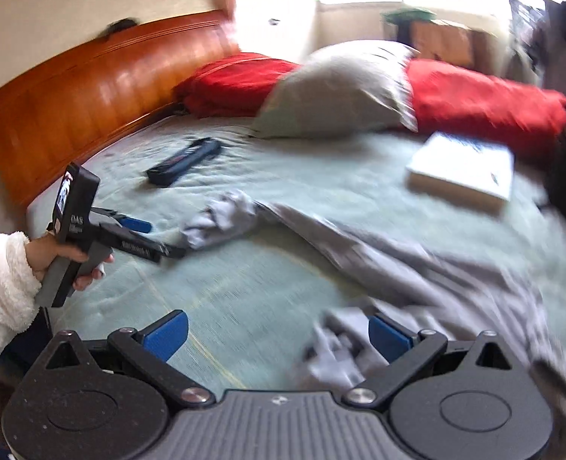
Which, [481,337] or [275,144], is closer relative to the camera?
[481,337]

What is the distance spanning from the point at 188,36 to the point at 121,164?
0.956m

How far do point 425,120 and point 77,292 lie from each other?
80.7 cm

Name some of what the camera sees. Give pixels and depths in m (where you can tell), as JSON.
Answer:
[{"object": "white sleeve", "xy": [6, 284]}, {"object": "grey sweatpants", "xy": [421, 261], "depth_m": 0.273}, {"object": "headboard", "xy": [81, 103], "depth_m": 0.923}]

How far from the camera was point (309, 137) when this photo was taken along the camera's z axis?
67.3cm

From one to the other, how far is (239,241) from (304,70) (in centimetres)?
60.7

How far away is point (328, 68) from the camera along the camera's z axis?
0.663m

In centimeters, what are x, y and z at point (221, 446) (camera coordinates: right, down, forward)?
(-1.1, 3.9, 3.9)

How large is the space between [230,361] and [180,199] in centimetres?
36.2

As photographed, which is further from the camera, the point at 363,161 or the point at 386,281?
the point at 363,161

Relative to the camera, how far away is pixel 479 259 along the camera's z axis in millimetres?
285

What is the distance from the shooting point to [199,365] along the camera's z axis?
24.1 cm

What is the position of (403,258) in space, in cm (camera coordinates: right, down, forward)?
(13.1, 2.9, 28.4)

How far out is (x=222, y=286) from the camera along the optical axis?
0.321 metres

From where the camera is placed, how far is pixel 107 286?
34.8 centimetres

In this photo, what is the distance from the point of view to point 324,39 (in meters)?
2.164

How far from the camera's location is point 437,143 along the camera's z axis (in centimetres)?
51.6

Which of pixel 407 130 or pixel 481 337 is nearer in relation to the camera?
pixel 481 337
